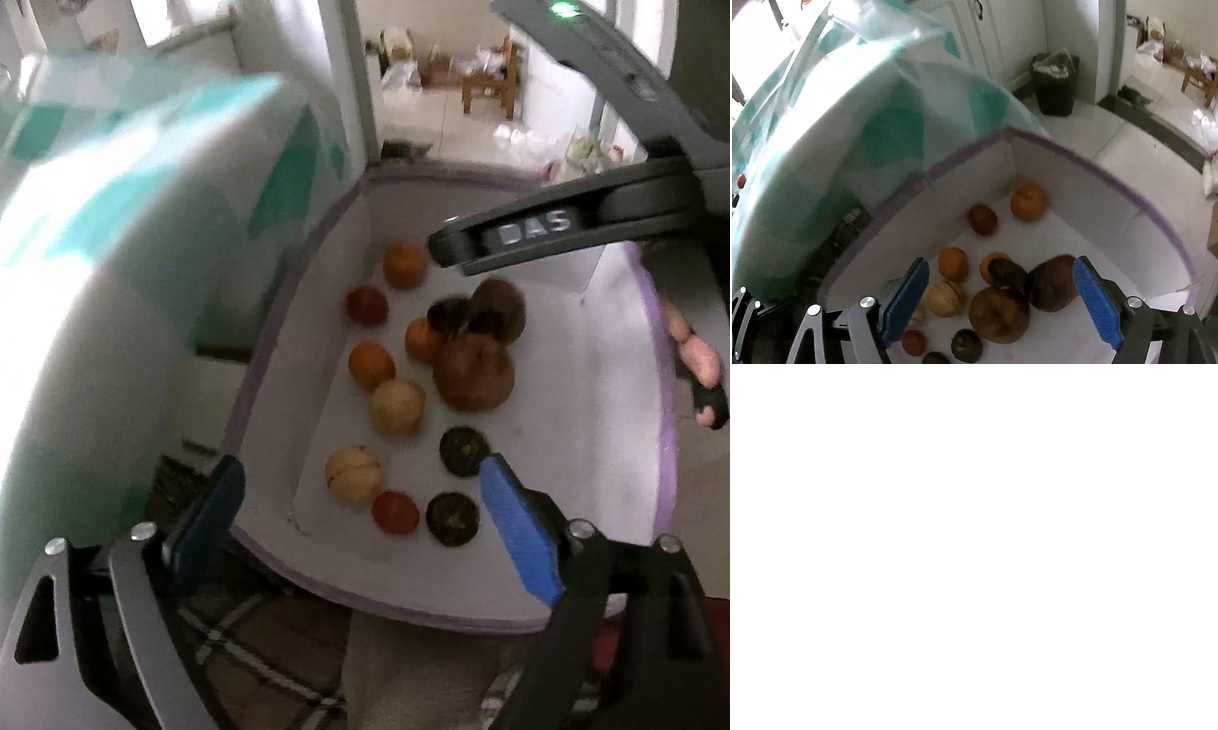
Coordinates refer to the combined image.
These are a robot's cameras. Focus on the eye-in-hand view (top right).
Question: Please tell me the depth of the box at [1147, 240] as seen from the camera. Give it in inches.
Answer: 6.5 in

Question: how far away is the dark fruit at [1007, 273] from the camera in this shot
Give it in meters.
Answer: 0.193 m

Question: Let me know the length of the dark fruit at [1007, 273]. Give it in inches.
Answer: 1.7 in

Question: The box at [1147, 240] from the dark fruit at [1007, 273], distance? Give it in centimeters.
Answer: 14.4 cm

